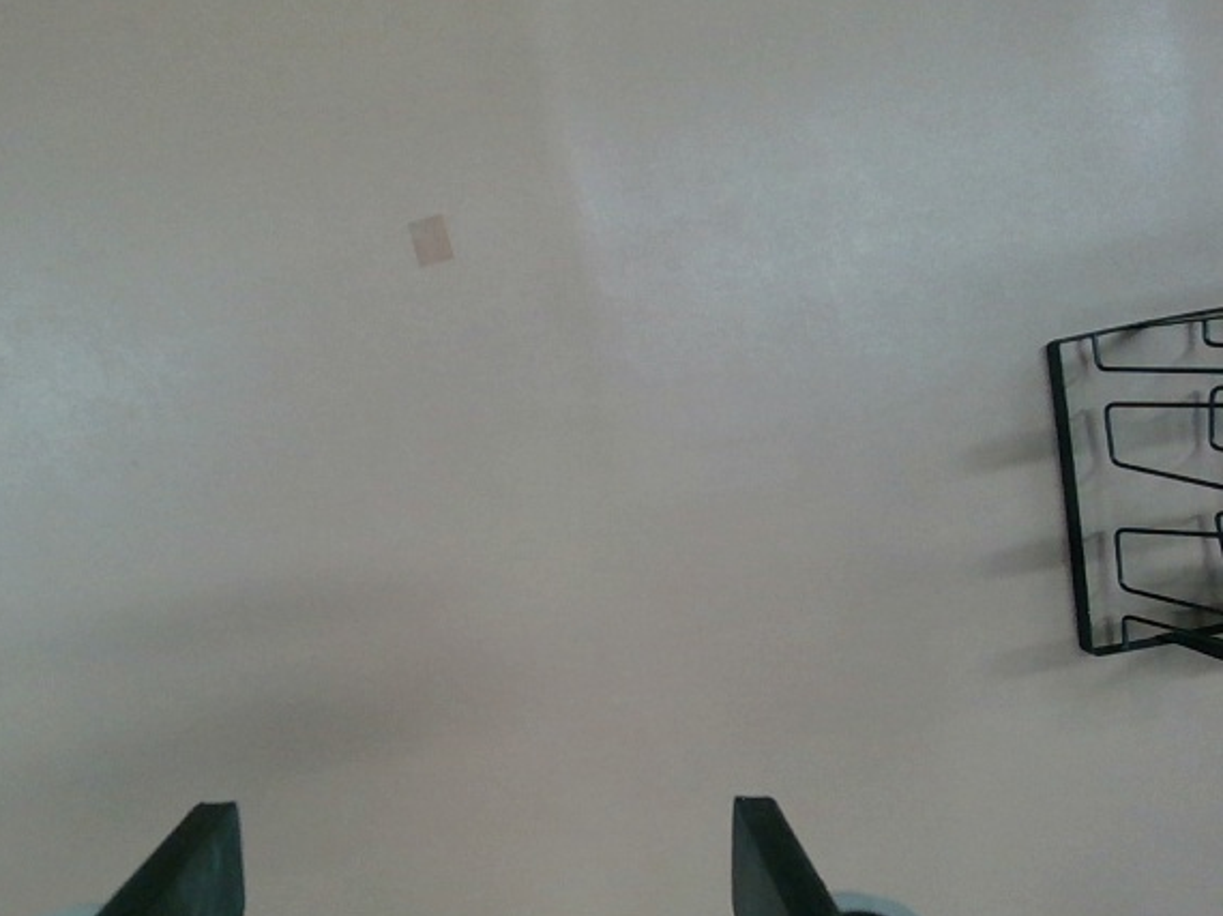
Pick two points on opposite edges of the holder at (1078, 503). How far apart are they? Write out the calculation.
Actual span: about 22.9 cm
Opposite edges: (1133, 324), (1133, 651)
Apparent span = 651 - 324 = 327 px
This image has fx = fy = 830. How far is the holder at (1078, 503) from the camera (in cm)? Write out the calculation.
Depth = focal length * actual span / apparent span = 830 * 22.9 / 327 = 58.1 cm
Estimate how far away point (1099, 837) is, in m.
0.609
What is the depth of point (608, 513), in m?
0.574
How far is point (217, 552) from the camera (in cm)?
57.3
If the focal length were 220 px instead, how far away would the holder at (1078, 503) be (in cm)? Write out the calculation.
Depth = focal length * actual span / apparent span = 220 * 22.9 / 327 = 15.4 cm
